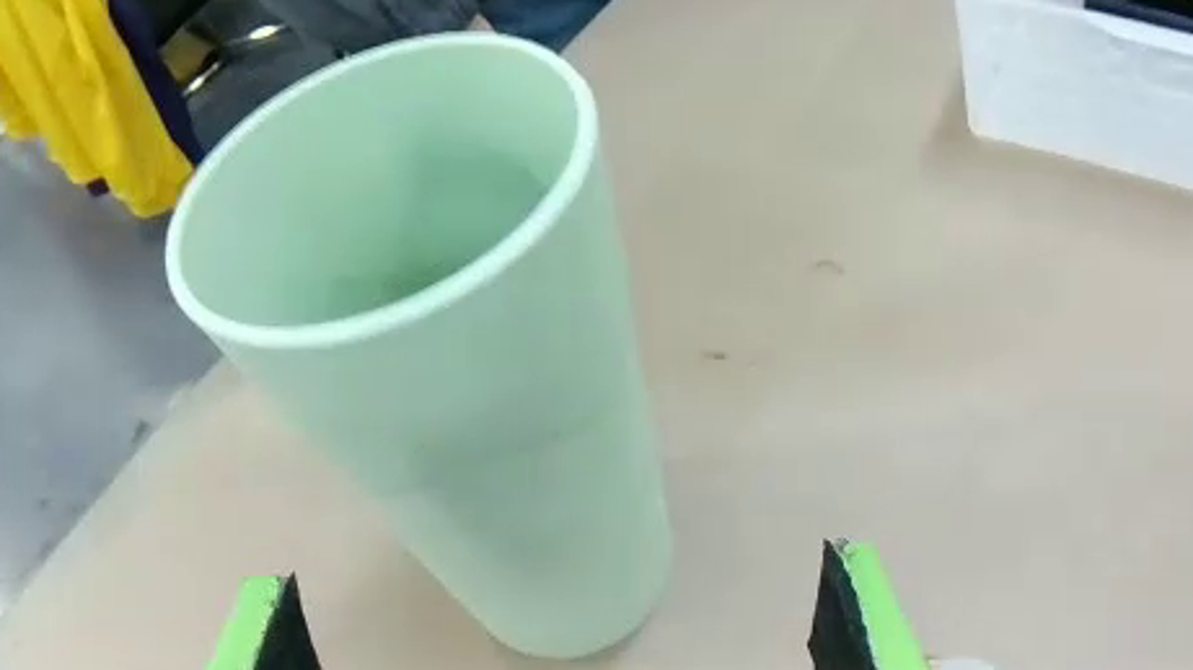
The real-world length of the pale green cup comes to approximately 0.134 m.
The real width of the pale green cup is roughly 0.073 m.
